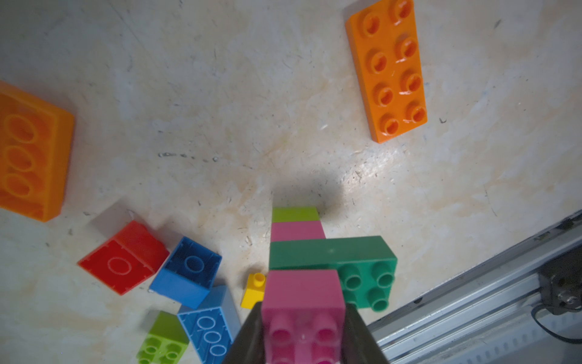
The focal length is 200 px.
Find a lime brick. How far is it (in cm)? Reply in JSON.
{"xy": [295, 214], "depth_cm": 13.4}
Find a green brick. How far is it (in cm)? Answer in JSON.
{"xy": [330, 255], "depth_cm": 9.9}
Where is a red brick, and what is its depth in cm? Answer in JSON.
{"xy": [123, 259], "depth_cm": 12.3}
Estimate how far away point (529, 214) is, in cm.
16.6
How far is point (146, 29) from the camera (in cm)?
9.8
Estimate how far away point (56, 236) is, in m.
0.135
